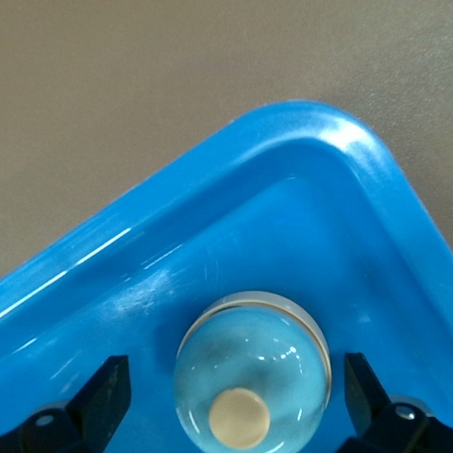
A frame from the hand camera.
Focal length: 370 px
How far away from the fingertips is the blue tray at <400, 227>? (in m) Digits only.
0.093

Quick one: lateral offset from the jaws to the bell at <251, 378>? (in m) Digits only. Positive means left.
-0.007

